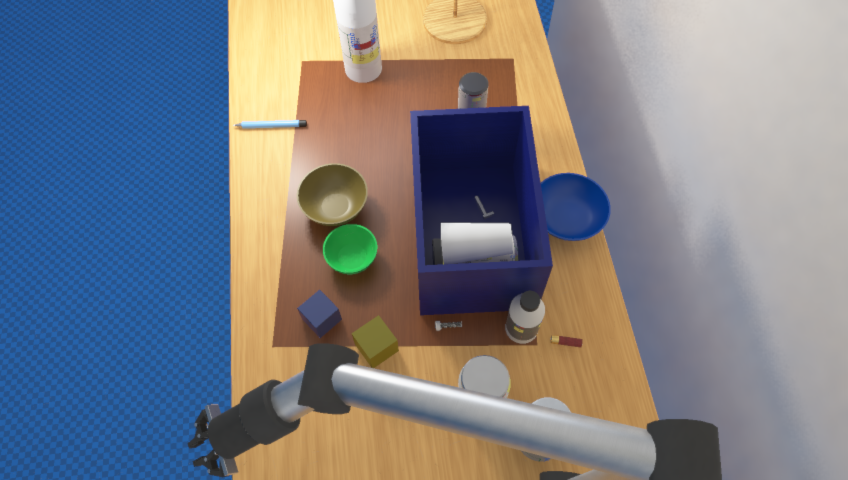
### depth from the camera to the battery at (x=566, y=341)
1138 millimetres.

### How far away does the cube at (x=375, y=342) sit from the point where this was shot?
1100 millimetres.

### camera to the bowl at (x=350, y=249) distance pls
1233 millimetres.

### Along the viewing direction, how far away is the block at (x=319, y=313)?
1129 millimetres.

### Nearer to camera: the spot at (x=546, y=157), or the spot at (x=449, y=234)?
The spot at (x=449, y=234).

